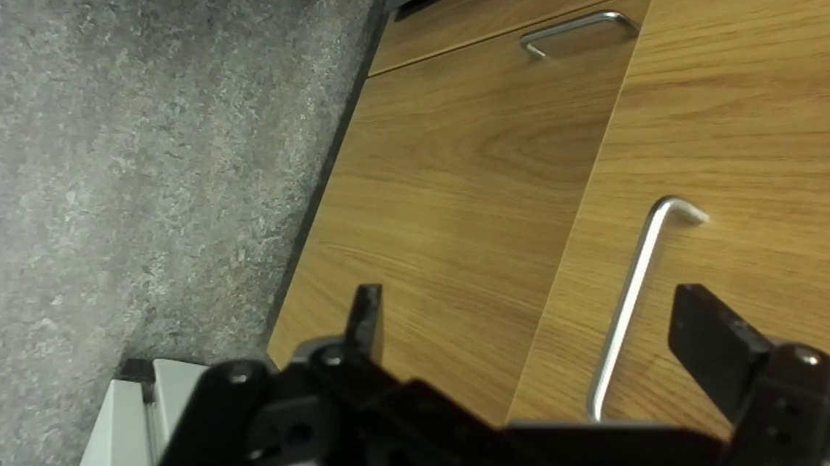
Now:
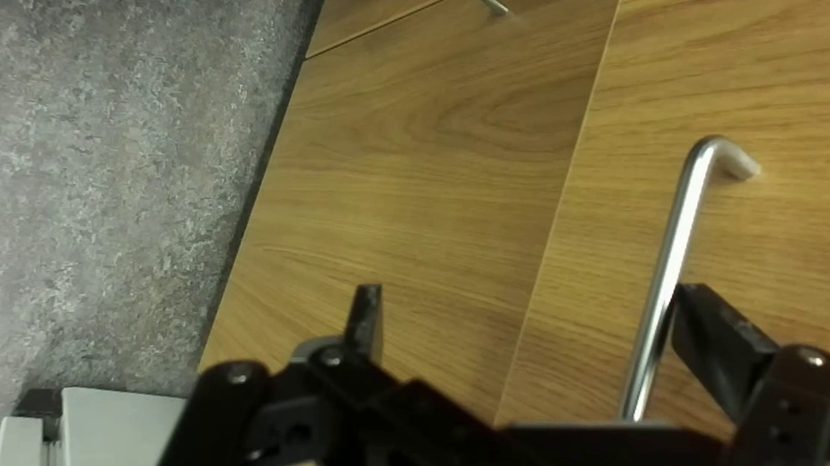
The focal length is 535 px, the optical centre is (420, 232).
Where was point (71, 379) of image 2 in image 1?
[160, 352]
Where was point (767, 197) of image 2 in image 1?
[710, 239]
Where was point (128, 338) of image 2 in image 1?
[207, 319]
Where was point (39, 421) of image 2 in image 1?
[138, 385]
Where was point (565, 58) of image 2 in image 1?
[588, 106]
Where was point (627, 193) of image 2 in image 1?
[618, 227]
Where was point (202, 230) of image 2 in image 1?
[272, 227]
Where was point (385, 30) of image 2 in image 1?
[440, 60]
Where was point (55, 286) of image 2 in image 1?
[150, 271]
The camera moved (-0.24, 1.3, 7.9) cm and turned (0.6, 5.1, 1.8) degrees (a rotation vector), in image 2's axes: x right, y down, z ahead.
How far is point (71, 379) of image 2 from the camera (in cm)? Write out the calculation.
Match in image 1: (160, 352)
Lens distortion: small
With the camera's turn undone = (160, 352) rotated by (-0.6, -5.1, -1.8) degrees = (102, 373)
Parallax in x = 102 - 71 = 31 px
Pixels from centre = 102 - 420 = -318 px
Depth = (focal length * move right - pixels from centre * move ahead) / parallax = (535 * (-0.24) - (-318) * 7.9) / 31 = (-128.4 - (-2512.2)) / 31 = 2383.8 / 31 = 76.9 cm
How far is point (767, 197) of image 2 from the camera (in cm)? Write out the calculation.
Match in image 1: (710, 239)
Lens distortion: small
With the camera's turn undone = (710, 239) rotated by (-0.6, -5.1, -1.8) degrees = (651, 236)
Parallax in x = 651 - 767 = -116 px
Pixels from centre = 651 - 420 = 231 px
Depth = (focal length * move right - pixels from centre * move ahead) / parallax = (535 * (-0.24) - 231 * 7.9) / (-116) = (-128.4 - 1824.9) / (-116) = -1953.3 / (-116) = 16.8 cm
